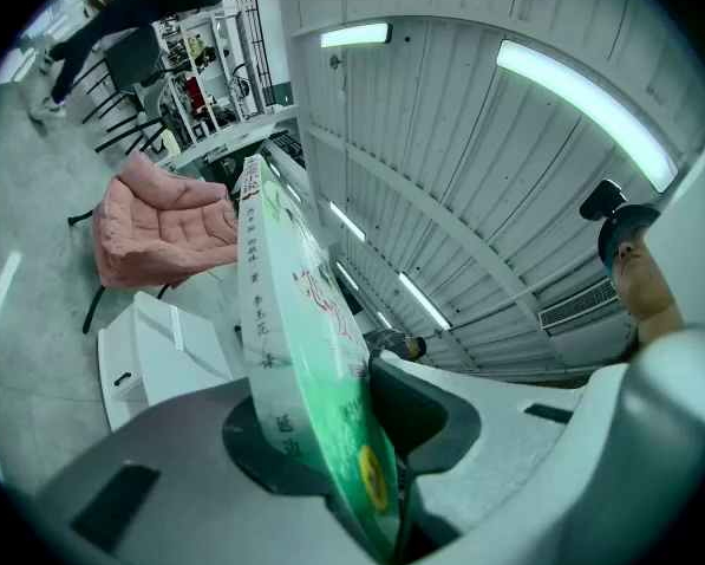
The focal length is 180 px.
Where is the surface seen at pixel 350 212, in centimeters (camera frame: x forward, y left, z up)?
(380.3, 4.9, 156.8)

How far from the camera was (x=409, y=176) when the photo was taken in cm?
204.8

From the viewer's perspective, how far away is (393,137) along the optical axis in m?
1.818

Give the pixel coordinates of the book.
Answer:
[305,362]

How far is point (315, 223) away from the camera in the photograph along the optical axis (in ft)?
15.549

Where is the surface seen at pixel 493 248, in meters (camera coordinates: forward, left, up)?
(1.668, -1.553, 0.359)

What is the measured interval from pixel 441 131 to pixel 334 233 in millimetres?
3697

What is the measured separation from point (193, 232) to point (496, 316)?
128.98 inches

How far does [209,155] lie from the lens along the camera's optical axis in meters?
3.060

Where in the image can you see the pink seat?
(160, 228)

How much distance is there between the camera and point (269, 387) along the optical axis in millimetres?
46

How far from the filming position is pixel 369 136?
2098 millimetres

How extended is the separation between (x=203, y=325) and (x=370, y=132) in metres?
2.847

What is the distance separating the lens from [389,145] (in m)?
1.964

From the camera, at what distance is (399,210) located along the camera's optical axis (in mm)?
2562

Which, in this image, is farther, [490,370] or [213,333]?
[490,370]

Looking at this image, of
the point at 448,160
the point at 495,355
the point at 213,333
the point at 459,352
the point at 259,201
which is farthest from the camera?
the point at 459,352

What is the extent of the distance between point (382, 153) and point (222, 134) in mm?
2693

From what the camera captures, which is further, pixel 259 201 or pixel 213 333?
pixel 213 333
